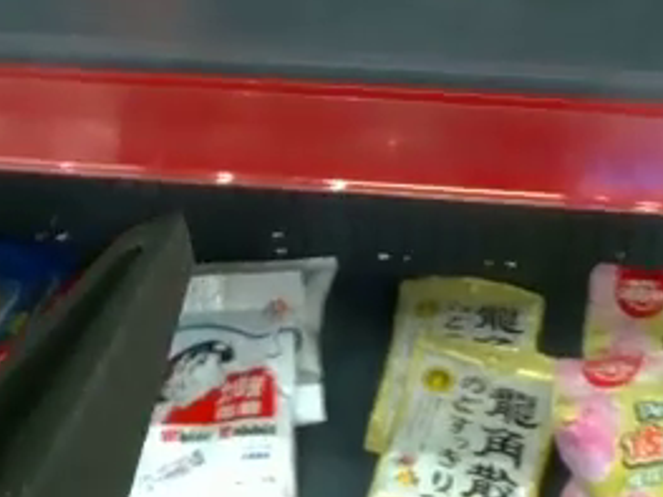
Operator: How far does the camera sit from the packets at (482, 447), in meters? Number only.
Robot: 0.626
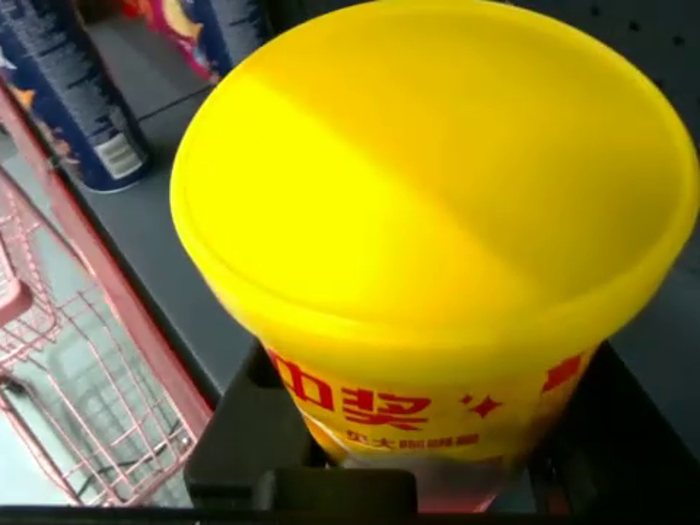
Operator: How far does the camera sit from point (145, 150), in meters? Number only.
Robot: 0.418
